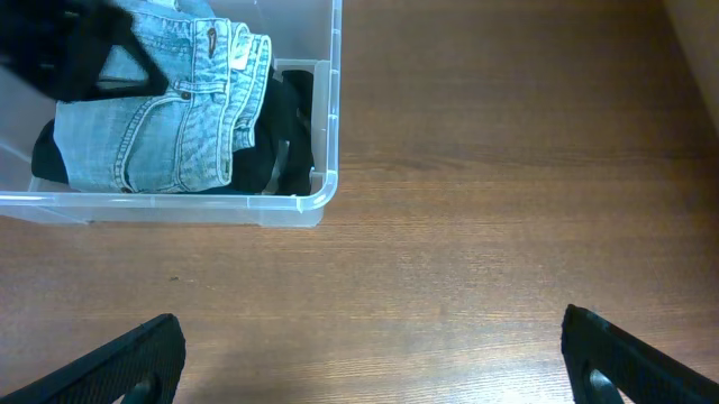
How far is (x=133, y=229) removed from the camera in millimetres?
429

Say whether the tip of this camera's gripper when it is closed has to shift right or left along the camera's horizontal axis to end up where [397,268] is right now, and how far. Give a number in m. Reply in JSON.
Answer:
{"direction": "right", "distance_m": 0.048}

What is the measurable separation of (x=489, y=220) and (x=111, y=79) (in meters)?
0.411

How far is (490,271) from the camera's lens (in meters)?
0.431

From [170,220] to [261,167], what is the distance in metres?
0.153

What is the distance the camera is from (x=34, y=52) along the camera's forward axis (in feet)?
0.709

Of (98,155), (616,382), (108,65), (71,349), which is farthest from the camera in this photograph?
(71,349)

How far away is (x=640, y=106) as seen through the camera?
522 millimetres

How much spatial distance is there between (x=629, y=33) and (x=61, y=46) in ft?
2.371

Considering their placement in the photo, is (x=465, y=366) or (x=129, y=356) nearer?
(x=129, y=356)

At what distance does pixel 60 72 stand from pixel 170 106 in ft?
0.443

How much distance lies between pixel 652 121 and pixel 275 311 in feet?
1.882

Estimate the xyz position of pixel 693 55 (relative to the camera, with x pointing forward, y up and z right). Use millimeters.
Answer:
(550, 221, 513)

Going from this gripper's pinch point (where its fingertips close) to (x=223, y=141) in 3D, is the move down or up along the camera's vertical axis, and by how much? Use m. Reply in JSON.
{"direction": "up", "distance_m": 0.090}

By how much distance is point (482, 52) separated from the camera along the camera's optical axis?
0.542 meters

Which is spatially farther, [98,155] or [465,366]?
[465,366]

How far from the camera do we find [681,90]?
53.5 cm

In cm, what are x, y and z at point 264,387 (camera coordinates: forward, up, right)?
(37.9, -19.6, -9.6)

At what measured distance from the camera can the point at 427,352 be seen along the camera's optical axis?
39.7cm

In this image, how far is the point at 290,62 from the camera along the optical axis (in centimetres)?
51.2

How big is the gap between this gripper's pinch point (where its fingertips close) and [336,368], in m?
0.328

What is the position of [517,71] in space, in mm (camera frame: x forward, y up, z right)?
(533, 190, 237)

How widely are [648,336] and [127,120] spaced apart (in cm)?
60.7

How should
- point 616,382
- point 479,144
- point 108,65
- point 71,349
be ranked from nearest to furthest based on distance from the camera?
point 616,382 < point 108,65 < point 71,349 < point 479,144

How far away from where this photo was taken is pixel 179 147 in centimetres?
34.2

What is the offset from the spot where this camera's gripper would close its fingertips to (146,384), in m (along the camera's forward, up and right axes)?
(-0.017, -0.005, -0.045)

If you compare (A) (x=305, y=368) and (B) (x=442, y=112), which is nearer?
(A) (x=305, y=368)
